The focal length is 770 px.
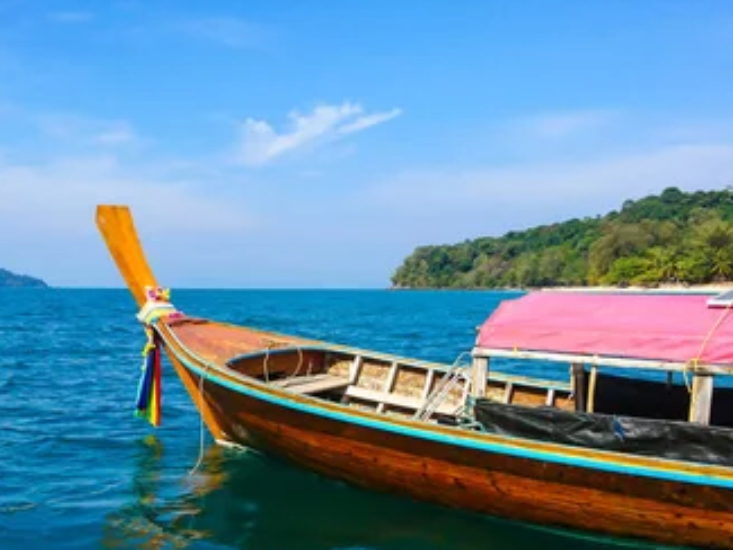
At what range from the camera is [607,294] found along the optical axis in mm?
11193

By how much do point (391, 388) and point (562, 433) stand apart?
522cm

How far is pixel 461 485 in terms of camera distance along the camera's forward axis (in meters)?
10.2

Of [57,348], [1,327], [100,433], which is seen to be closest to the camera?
[100,433]

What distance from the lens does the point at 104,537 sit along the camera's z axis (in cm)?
979

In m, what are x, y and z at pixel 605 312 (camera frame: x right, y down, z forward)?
(3.27, 0.55, 10.74)

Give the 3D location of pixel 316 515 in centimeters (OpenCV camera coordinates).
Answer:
(-73, 354, 1098)

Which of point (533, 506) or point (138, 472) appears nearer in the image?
point (533, 506)

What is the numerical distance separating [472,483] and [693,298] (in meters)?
3.90

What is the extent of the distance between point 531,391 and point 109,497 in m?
7.52

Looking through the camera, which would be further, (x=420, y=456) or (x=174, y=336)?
(x=174, y=336)

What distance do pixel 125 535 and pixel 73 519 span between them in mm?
1032

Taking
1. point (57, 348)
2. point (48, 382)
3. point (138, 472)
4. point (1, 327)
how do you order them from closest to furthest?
point (138, 472) < point (48, 382) < point (57, 348) < point (1, 327)

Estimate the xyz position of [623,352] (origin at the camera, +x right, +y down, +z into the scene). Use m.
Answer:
(3.28, 1.03, 9.96)

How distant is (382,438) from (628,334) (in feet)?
11.6

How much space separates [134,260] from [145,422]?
4.07 metres

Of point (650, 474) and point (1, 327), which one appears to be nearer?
point (650, 474)

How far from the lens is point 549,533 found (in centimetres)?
1005

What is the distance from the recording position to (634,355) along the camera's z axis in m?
9.87

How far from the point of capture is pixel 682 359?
377 inches

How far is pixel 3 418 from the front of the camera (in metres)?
17.2

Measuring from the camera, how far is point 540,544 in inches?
385

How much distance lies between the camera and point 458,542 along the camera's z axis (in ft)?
32.4
